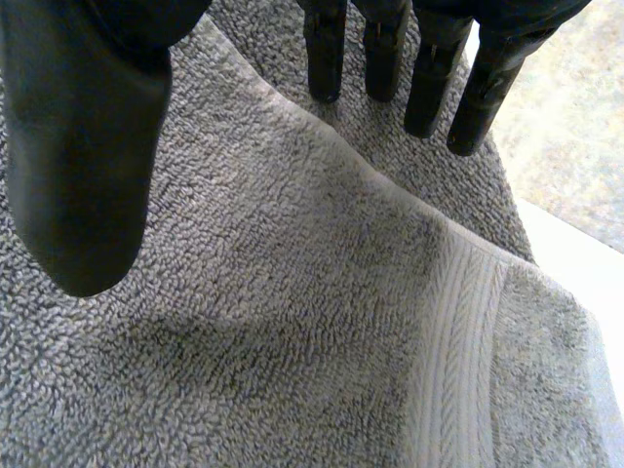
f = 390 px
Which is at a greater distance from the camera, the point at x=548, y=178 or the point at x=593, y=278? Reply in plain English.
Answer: The point at x=548, y=178 is the farther one.
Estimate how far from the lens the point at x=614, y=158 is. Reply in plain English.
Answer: Roughly 0.541 metres.
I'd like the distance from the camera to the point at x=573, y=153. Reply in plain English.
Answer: About 0.592 metres from the camera.
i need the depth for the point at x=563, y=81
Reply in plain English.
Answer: I'd estimate 0.613 metres.
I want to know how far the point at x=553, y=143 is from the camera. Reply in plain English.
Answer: Somewhere near 0.622 metres.
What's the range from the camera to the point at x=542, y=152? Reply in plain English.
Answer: I'd say 0.638 metres.
